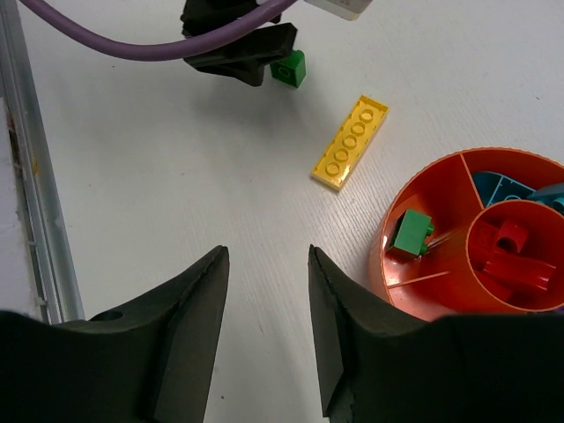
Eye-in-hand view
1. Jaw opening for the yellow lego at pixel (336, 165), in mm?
The yellow lego at pixel (336, 165): about 32 mm.
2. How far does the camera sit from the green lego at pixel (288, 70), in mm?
Estimated at 341 mm.
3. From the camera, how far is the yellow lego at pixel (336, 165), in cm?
About 32.7 cm.
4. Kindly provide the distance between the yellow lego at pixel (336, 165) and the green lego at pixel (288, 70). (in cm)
Around 10.7 cm.
